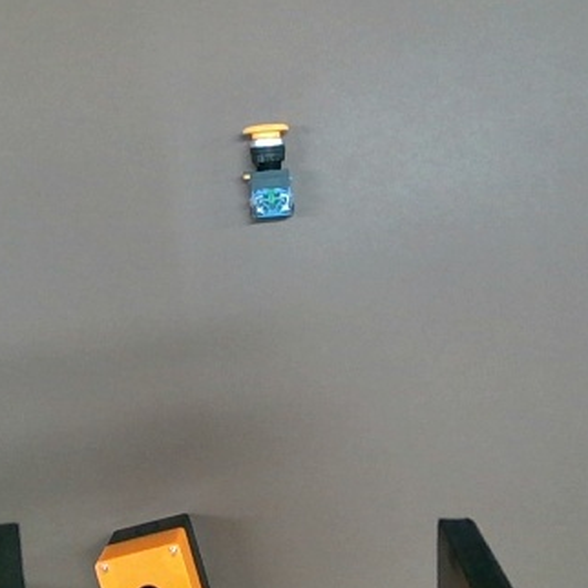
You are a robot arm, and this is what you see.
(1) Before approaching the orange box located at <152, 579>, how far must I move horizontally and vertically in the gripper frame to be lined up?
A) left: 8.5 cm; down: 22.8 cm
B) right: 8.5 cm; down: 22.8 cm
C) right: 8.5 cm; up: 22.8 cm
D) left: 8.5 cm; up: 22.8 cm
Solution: A) left: 8.5 cm; down: 22.8 cm
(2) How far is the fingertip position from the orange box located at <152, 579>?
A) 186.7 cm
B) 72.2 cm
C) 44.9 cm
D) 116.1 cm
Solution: C) 44.9 cm
